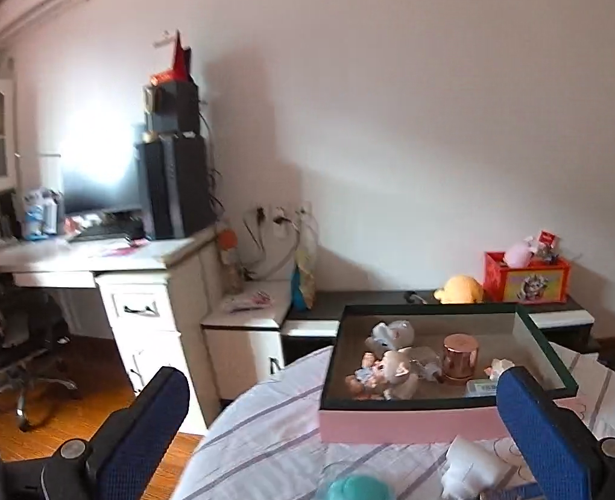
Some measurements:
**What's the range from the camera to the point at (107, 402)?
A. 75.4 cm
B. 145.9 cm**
B.

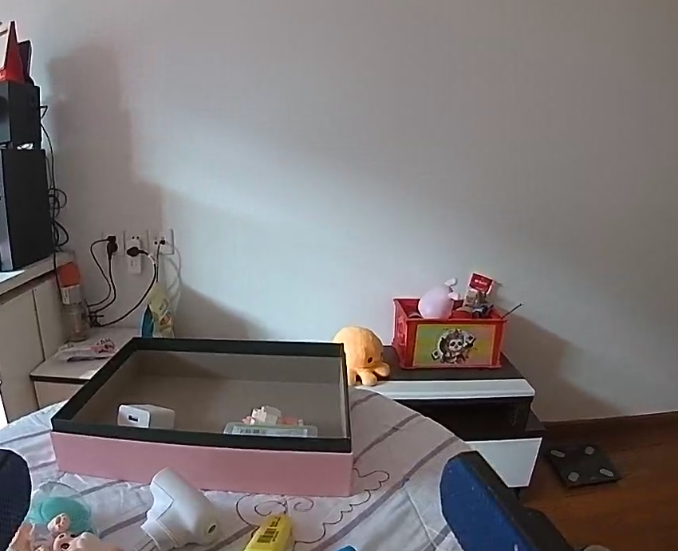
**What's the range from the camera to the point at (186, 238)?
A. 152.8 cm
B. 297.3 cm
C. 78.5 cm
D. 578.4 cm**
A.

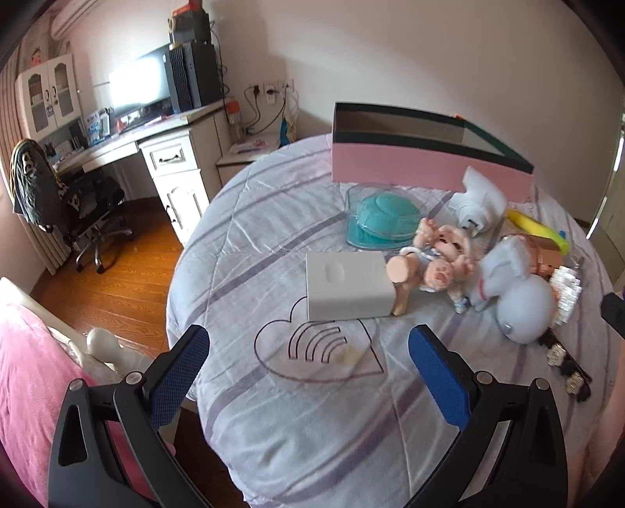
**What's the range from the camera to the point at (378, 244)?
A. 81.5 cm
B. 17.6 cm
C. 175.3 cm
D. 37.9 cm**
B.

